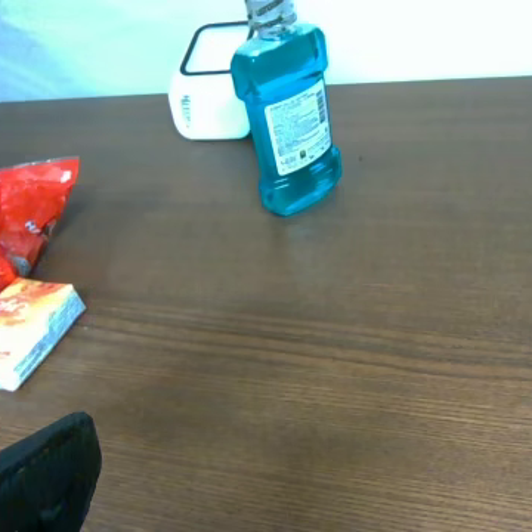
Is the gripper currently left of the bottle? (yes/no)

no

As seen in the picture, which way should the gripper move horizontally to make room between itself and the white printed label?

right

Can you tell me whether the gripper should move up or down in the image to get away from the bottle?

down

